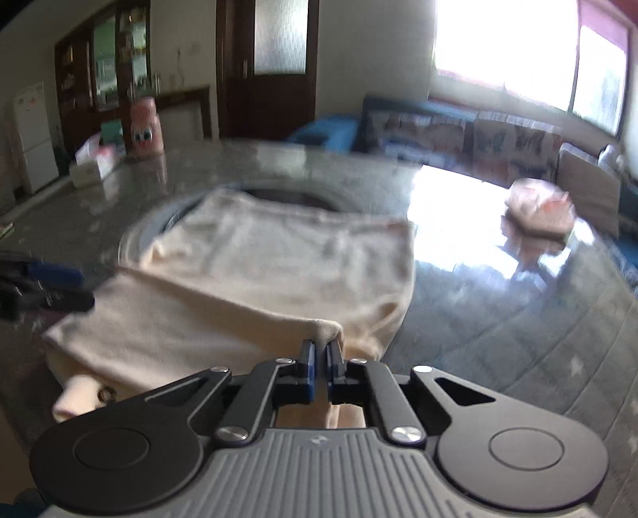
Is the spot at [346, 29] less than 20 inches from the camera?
No

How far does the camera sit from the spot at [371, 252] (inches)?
11.9 inches

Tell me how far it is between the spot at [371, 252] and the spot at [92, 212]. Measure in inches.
17.9 inches

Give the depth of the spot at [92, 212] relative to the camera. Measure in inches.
15.3 inches

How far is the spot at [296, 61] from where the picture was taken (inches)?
78.1 inches

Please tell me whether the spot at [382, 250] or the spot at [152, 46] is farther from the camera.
The spot at [152, 46]

